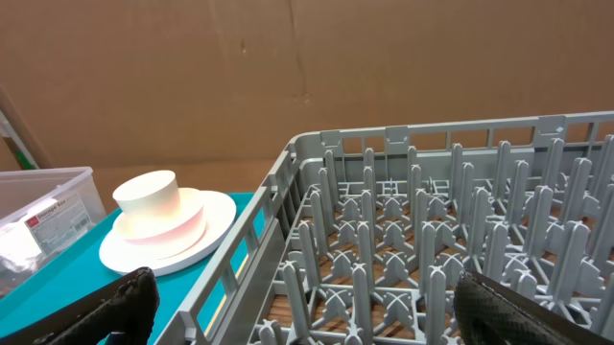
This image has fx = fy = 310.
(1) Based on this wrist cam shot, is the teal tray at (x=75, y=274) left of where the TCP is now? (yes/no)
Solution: Yes.
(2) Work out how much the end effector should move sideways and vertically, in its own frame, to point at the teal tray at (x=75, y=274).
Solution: Left by 30.5 centimeters, down by 22.3 centimeters.
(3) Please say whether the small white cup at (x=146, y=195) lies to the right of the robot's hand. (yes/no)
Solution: No.
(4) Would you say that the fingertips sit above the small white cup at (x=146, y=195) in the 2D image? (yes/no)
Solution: No.
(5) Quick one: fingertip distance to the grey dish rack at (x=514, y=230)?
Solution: 33.7 centimeters.
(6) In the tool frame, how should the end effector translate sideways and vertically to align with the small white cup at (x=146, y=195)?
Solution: Left by 19.2 centimeters, down by 11.1 centimeters.
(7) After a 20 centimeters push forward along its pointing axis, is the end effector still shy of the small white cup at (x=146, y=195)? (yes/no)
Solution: Yes.
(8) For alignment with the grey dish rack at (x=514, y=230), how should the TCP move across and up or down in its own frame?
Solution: Right by 22.9 centimeters, down by 12.8 centimeters.
